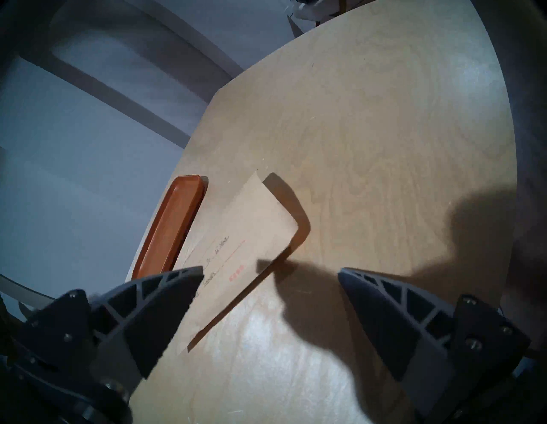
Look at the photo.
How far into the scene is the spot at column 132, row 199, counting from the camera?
~1.220 meters.
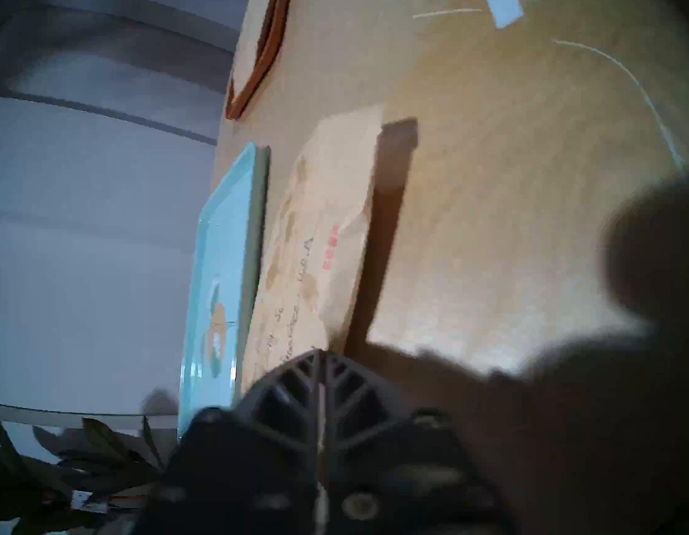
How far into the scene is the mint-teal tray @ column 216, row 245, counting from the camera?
~0.365 meters.
